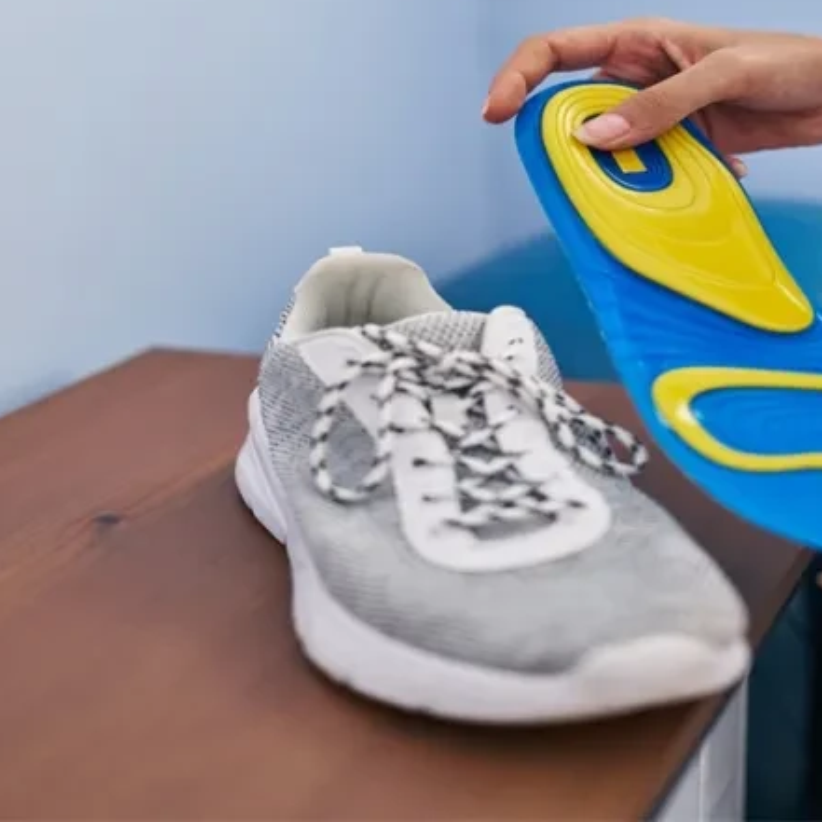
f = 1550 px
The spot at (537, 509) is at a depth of 53.2 centimeters.
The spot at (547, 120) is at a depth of 68.2 centimeters.
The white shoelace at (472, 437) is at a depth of 57.9 centimeters.
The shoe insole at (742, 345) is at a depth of 63.3 centimeters.
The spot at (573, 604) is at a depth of 48.1 centimeters.
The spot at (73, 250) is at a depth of 79.8 centimeters.
